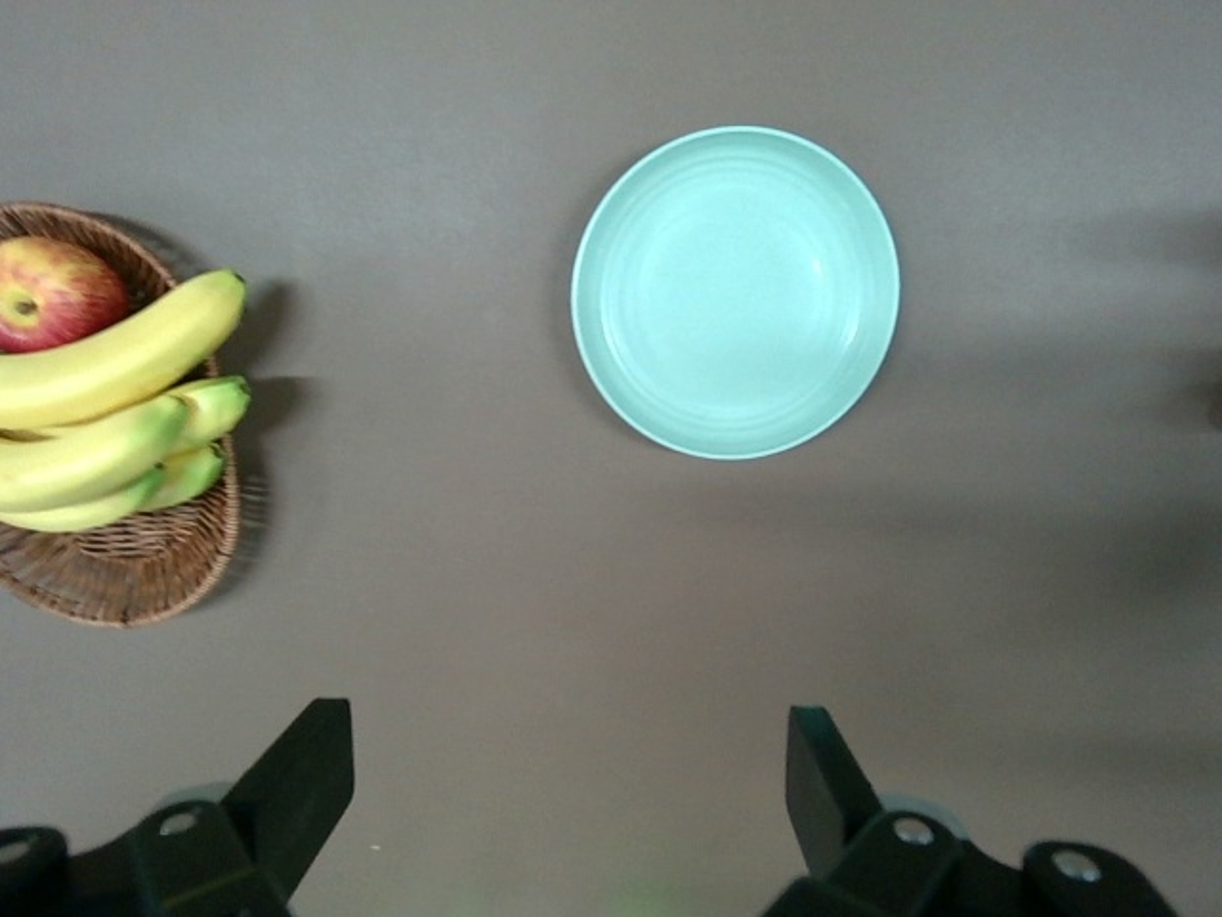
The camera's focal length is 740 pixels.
To push the wicker basket located at 134,575 off the farther of the photo's left and right edges, which side of it do I poke, right or left?
Answer: left
Within the frame, could more equal-width items be lined up side by side to the left of the wicker basket located at 134,575 than to its right?
Answer: no
